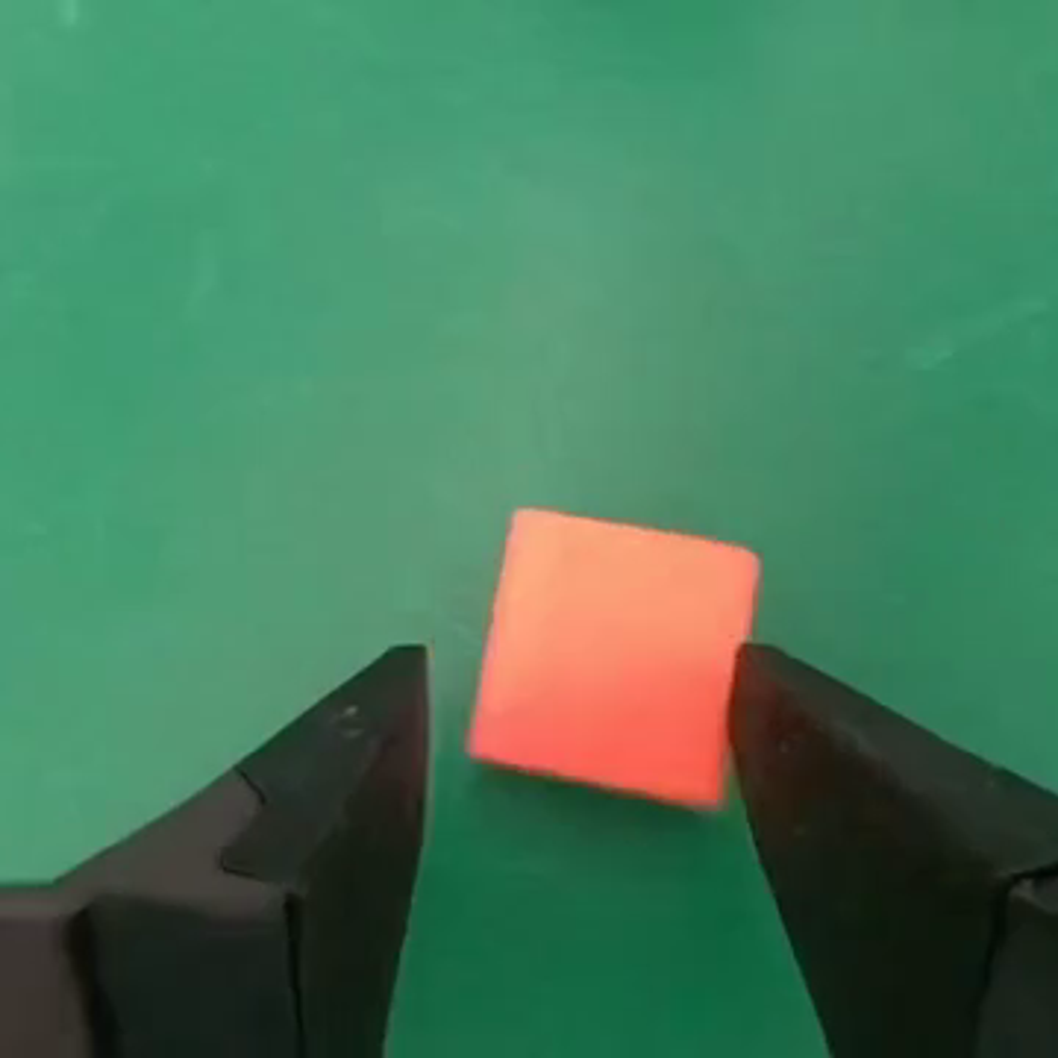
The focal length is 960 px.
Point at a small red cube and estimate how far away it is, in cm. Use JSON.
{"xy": [621, 598], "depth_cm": 11.1}
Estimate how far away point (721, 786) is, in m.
0.106
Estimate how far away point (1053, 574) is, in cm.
12.3
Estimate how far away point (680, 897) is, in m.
0.116
